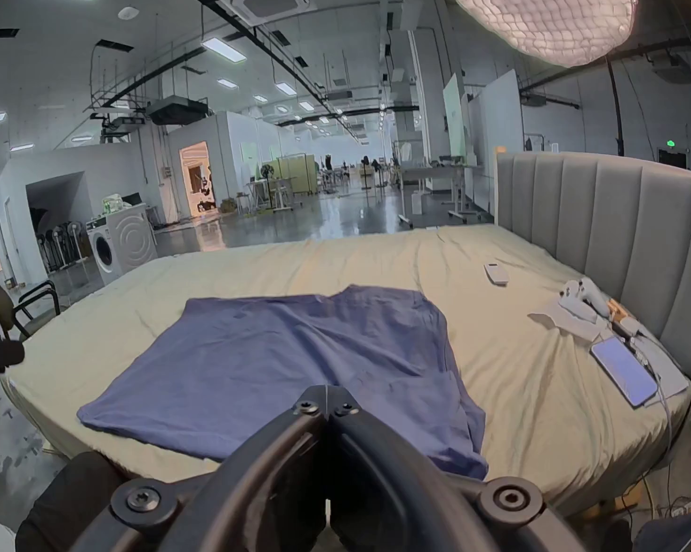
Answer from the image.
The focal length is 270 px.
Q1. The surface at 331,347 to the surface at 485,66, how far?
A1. roughly 321.9 inches

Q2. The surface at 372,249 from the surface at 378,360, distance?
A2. It's about 24.6 inches.

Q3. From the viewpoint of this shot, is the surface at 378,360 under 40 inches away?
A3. yes

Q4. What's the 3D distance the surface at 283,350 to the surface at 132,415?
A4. I'd say 12.3 inches.

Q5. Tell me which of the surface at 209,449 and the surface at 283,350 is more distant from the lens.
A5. The surface at 283,350 is the more distant one.

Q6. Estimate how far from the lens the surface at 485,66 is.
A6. Depth: 197.4 inches.

